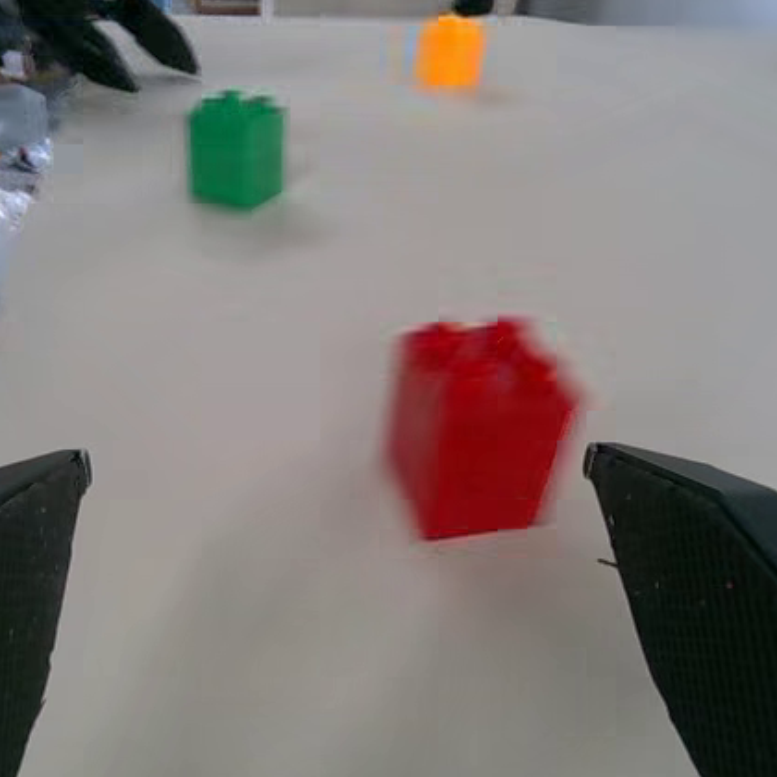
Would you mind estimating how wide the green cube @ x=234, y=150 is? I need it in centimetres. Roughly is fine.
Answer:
4 cm
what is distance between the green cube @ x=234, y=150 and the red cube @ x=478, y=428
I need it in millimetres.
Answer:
199 mm
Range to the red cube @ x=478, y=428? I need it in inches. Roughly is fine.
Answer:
6 in
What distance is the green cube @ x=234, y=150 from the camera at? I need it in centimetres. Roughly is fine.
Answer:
30 cm
